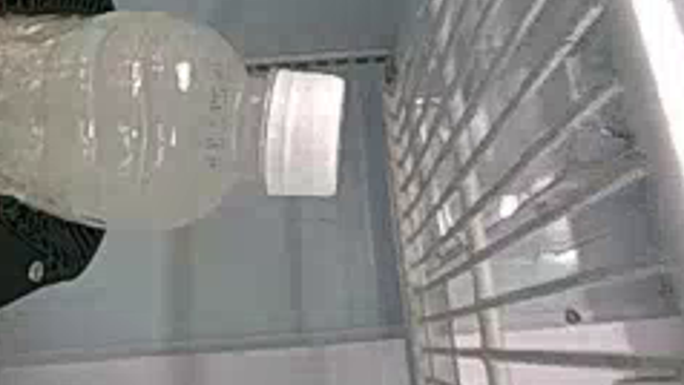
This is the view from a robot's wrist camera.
### If the robot visits the white cap at pixel <308, 96> first and then the bottle at pixel <102, 116>, which way does it travel between them, right or left?
Left

### Which horizontal direction in the image must a gripper holding the white cap at pixel <308, 96> go to deliver it to the bottle at pixel <102, 116>, left or right?
Left

